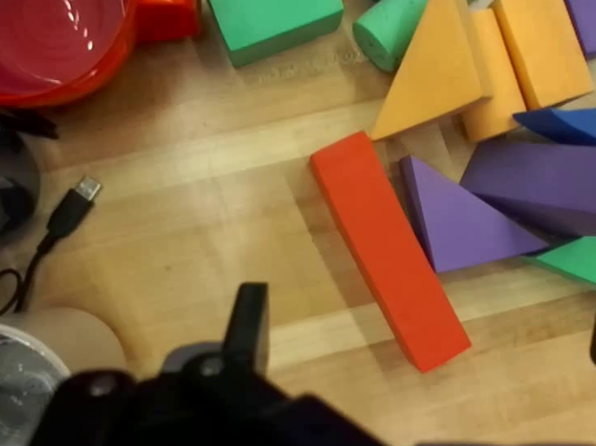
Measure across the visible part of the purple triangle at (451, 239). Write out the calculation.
Actual size ≈ 5.1 cm
Edges: (433, 267), (478, 198)
Size in the image = √((478 - 433)² + (267 - 198)²) = 82 px
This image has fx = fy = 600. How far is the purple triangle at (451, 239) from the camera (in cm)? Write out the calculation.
Distance from the camera = focal length × actual size / size in the image = 600 × 5.1 / 82 = 37.3 cm
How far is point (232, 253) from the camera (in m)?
0.394
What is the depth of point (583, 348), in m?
0.411
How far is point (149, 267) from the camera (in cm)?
39.0
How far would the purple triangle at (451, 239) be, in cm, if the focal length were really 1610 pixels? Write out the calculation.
Distance from the camera = focal length × actual size / size in the image = 1610 × 5.1 / 82 = 100.1 cm
